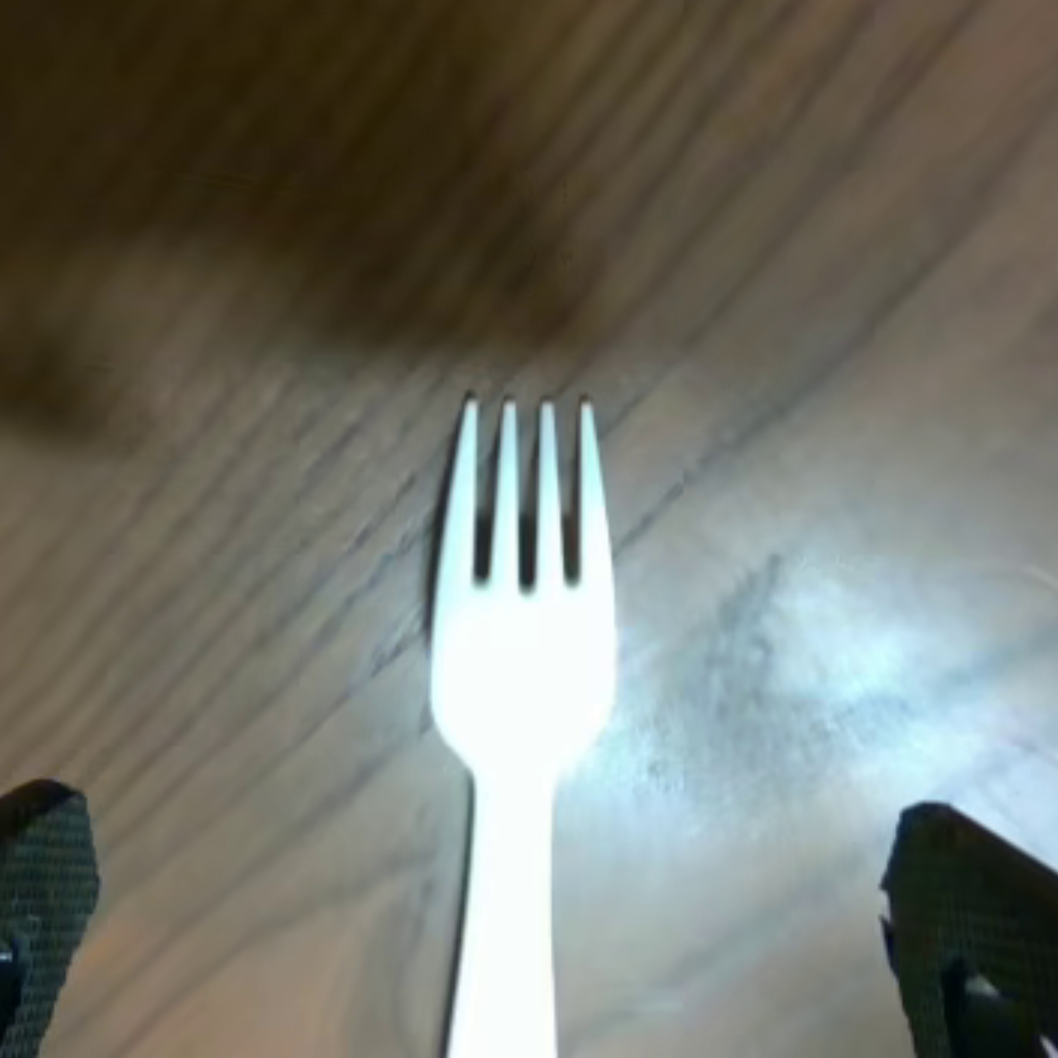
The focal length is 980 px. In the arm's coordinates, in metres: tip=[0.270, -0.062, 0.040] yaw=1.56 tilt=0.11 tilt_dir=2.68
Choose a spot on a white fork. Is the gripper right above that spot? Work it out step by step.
White fork: at (523, 636)
Spot straight below the gripper: (467, 642)
Gap right in the picture ≈ 0.008 m
Gap up in the picture ≈ 0.001 m
Picture right, in the arm's axes = (cos(yaw), sin(yaw)) = (cos(1.56), sin(1.56)) = (0.011, 1.000)
Picture up, in the arm's axes = (-sin(yaw), cos(yaw)) = (-1.000, 0.011)
Move = gap right × picture right + gap up × picture up = 0.008 × (0.011, 1.000) + 0.001 × (-1.000, 0.011) = (-0.001, 0.008) m
Goal = tip + move = (0.270, -0.062) + (-0.001, 0.008) = (0.269, -0.054) m
Distance to move = √((-0.001)² + 0.008²) = 0.008 m
Lined up (within 0.02 m)? 0.008 < 0.02, so yes
